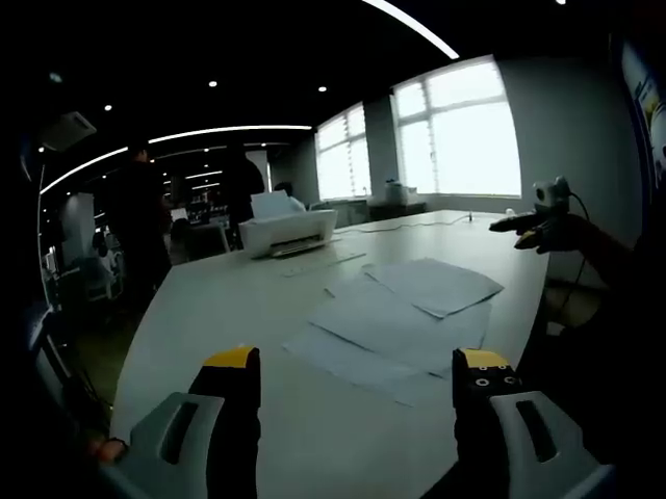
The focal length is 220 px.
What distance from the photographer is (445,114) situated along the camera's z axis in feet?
7.089

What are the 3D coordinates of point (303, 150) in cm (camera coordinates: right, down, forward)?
(-113.6, -235.7, 470.3)

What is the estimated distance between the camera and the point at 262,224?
0.791 metres

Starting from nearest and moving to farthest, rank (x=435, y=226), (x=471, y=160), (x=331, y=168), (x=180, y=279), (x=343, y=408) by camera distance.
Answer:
(x=343, y=408) → (x=180, y=279) → (x=435, y=226) → (x=471, y=160) → (x=331, y=168)

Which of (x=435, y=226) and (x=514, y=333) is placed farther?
(x=435, y=226)

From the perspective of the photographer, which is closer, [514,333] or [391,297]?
[514,333]

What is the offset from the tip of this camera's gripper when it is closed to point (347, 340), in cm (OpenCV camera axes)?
(-0.5, 8.0, 18.0)

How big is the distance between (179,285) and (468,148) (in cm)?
276.4

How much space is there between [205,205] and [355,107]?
4.162 metres

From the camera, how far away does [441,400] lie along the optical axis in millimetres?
175

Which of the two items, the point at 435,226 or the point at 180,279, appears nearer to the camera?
the point at 180,279

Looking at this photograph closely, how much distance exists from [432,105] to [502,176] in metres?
1.279

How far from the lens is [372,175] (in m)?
3.246

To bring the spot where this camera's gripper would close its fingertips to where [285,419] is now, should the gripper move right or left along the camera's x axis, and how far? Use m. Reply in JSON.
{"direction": "left", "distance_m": 0.065}

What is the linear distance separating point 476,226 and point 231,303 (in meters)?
1.168

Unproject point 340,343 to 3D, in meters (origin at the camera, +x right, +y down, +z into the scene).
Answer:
(-0.016, 0.133, 0.298)

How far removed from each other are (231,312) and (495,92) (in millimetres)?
2895

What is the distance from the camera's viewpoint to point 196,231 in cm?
163.2

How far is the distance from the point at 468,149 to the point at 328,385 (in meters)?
2.661

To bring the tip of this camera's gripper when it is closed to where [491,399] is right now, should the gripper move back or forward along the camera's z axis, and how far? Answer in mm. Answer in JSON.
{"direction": "back", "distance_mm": 71}

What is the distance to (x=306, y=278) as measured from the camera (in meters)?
0.572

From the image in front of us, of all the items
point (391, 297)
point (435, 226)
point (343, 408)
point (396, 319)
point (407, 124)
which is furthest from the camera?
point (407, 124)

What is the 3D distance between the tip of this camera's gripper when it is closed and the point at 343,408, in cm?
12.7

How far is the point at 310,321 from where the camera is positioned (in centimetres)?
36.2

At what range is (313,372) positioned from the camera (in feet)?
0.790

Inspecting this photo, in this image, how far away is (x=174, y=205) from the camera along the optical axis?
223.7 centimetres

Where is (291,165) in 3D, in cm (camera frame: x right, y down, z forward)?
(-154.9, -219.9, 526.1)
